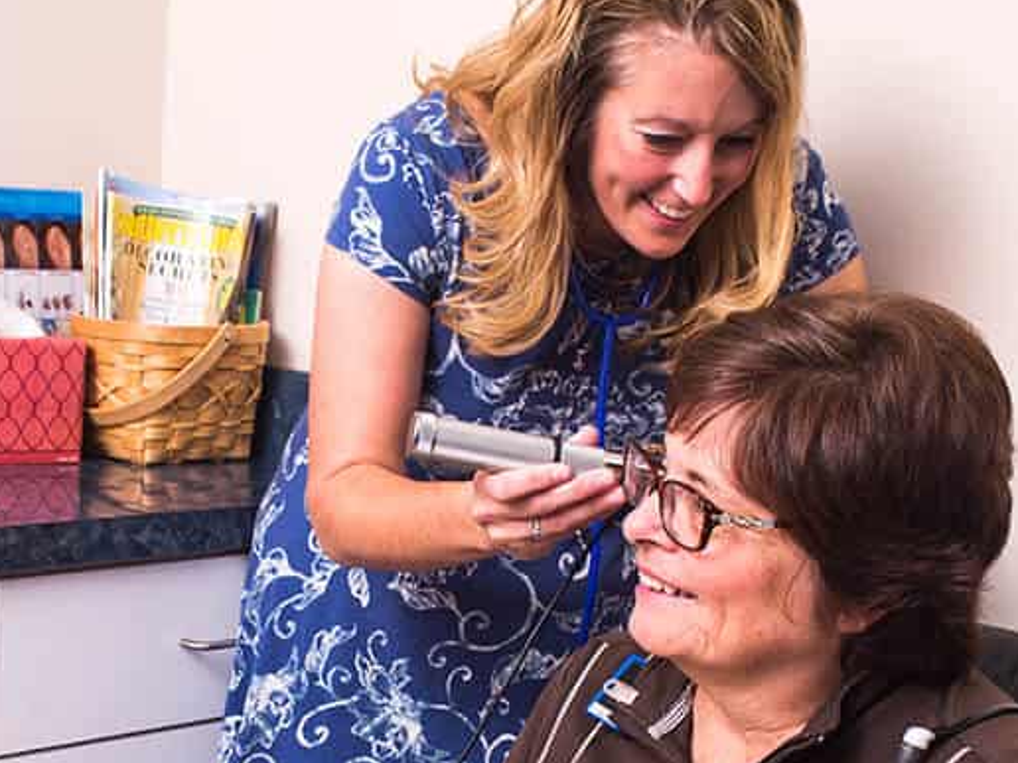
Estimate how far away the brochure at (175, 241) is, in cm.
239.6
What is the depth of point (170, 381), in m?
2.31
